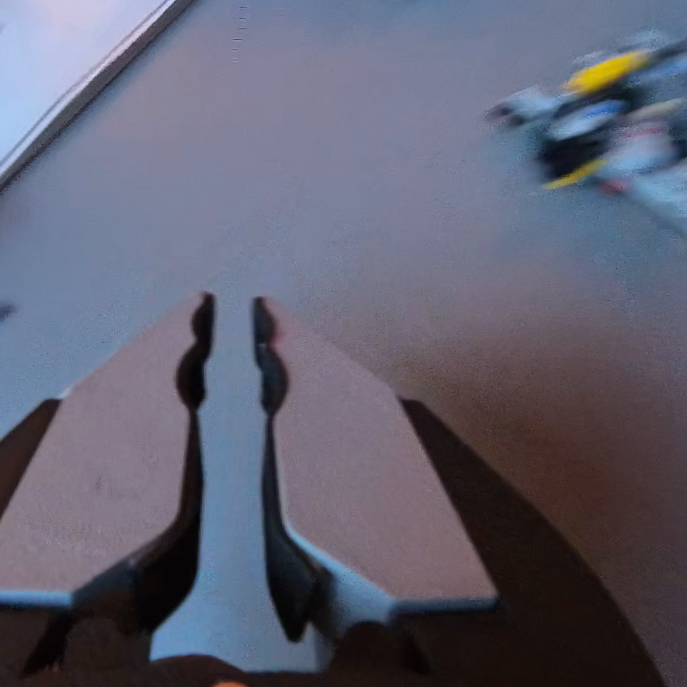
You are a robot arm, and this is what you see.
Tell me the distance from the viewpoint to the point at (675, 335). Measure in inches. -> 7.7 inches
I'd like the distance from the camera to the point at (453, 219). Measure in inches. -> 8.4 inches
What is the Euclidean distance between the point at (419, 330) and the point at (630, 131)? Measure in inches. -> 3.6 inches
